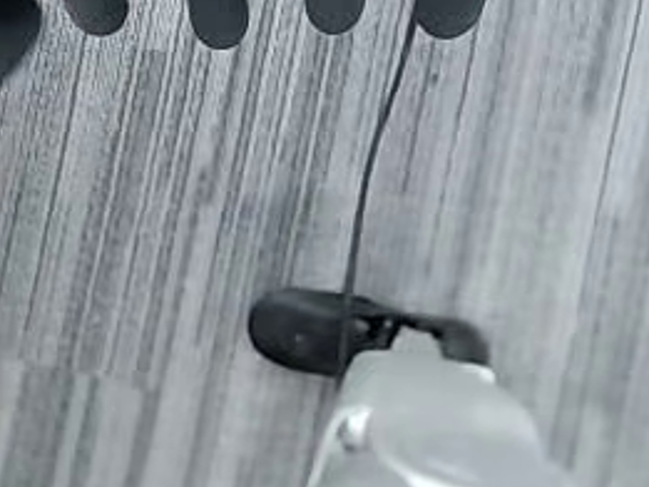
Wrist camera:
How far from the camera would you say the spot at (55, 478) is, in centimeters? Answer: Somewhere near 63.4 cm.
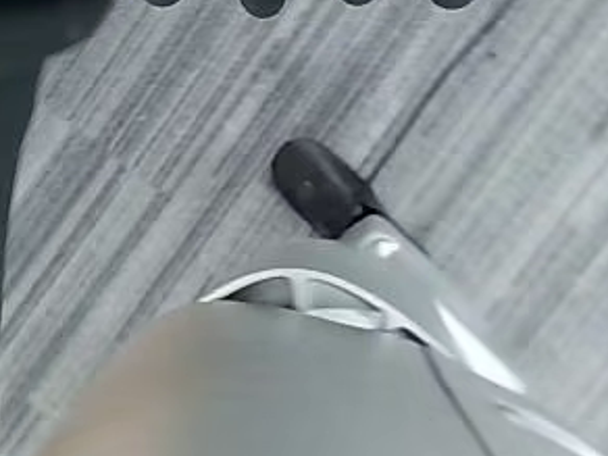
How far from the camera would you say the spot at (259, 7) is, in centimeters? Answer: Somewhere near 18.7 cm.
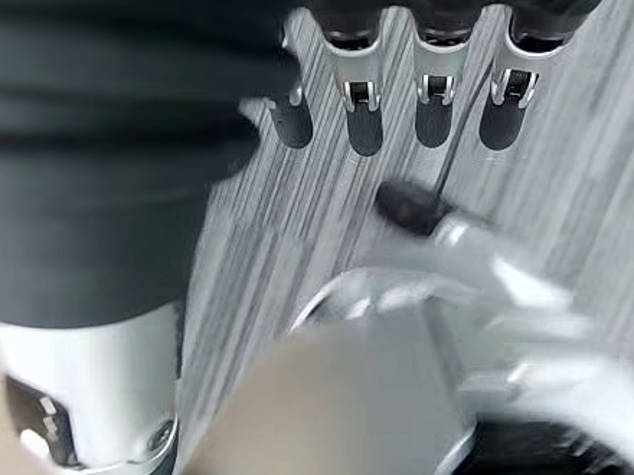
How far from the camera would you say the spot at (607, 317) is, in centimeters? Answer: Somewhere near 57.2 cm.
